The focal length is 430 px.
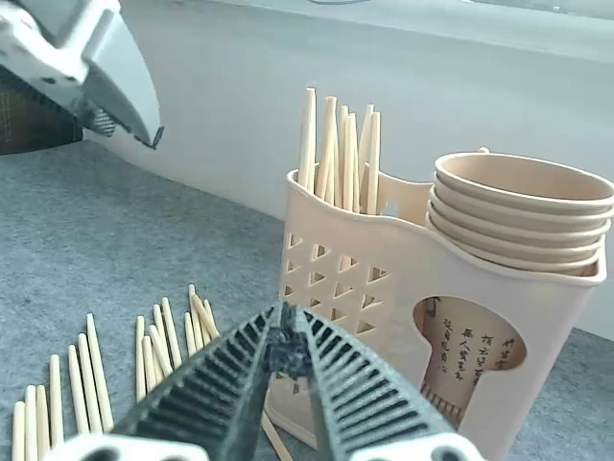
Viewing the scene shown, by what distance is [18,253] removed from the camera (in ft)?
1.309

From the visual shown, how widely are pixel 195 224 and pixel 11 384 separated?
0.267 metres

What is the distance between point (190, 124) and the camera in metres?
0.591

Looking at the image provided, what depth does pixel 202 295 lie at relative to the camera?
0.384 metres

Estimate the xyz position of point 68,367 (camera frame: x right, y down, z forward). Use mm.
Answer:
(-164, 90, 288)

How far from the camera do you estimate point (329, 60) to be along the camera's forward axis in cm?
47.5

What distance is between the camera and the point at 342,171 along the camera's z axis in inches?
9.79

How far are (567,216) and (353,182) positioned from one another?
0.117m

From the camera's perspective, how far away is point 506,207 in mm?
164

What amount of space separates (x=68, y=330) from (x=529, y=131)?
423mm

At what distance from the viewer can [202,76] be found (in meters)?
0.559

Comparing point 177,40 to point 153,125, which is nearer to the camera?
point 153,125

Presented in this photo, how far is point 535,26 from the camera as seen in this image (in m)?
0.364

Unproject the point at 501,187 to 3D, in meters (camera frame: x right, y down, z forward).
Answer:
(0.096, -0.022, 0.225)

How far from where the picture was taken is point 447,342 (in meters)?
0.205

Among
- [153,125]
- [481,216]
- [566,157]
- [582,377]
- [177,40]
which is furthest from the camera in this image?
[177,40]

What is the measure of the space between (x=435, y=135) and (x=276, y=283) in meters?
0.221

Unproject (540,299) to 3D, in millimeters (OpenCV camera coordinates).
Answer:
(88, 27, 171)

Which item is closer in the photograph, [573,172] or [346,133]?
[573,172]

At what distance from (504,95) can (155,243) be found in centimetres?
37.4

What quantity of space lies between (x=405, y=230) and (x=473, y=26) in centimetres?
29.0

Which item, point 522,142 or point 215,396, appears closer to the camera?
point 215,396

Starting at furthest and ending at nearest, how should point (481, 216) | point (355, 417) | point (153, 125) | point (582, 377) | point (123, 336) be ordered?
point (582, 377), point (123, 336), point (153, 125), point (481, 216), point (355, 417)
